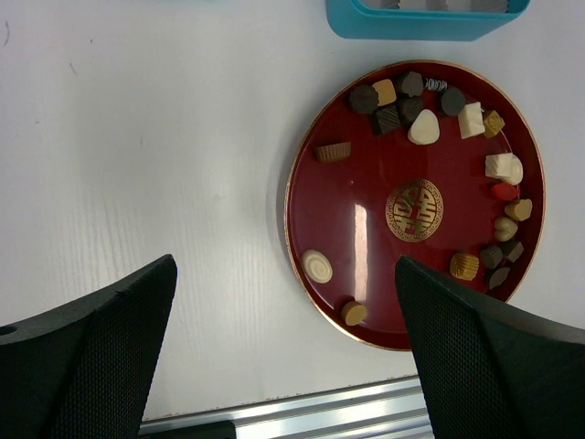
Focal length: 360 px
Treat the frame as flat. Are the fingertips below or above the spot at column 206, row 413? Above.
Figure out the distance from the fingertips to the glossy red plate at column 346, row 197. Around 0.232 metres.
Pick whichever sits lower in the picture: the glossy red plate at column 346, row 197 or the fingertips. The fingertips.
